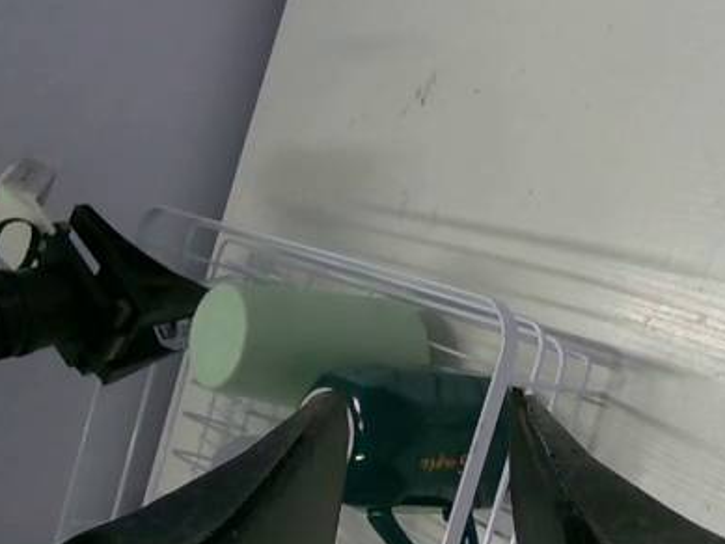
Question: Which one's nearer, the green tumbler at column 315, row 341 or the teal mug at column 418, row 444?
Answer: teal mug

Question: 20cm: is the spot at column 716, row 252 farther than that from the camera? True or false?
Answer: True.

Question: Check: the spot at column 243, row 254 nearer than 100cm to camera? True or false?
Answer: True.

